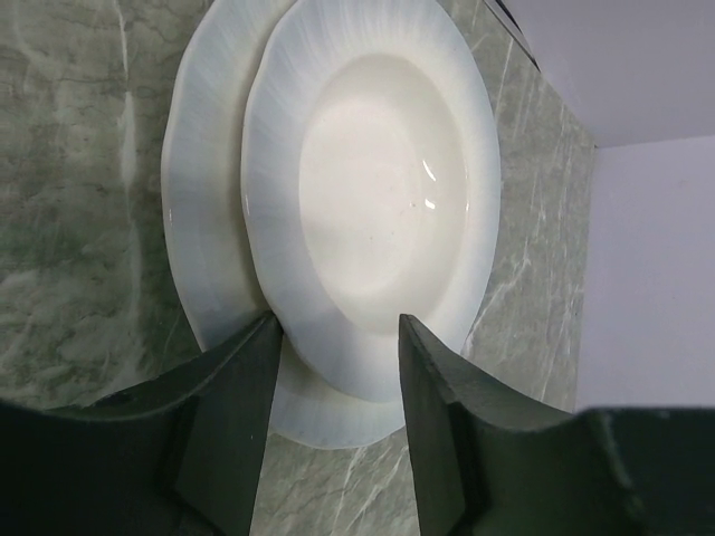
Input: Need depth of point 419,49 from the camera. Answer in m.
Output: About 0.196 metres from the camera.
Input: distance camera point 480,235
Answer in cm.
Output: About 25.8 centimetres from the camera.
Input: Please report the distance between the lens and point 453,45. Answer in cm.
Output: About 21.1 centimetres.
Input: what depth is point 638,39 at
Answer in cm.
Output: It's 40.8 centimetres away.
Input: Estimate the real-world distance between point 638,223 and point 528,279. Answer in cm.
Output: Approximately 30.1 centimetres.
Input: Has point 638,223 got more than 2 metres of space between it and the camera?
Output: no
